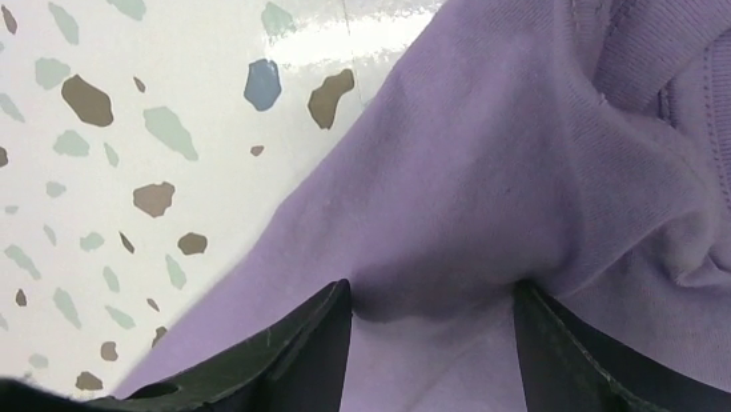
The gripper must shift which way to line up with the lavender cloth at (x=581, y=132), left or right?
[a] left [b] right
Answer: b
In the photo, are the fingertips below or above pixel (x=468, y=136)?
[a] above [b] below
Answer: b
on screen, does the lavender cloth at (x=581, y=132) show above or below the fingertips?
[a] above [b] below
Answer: a
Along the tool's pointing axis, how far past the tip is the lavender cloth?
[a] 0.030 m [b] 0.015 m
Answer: b
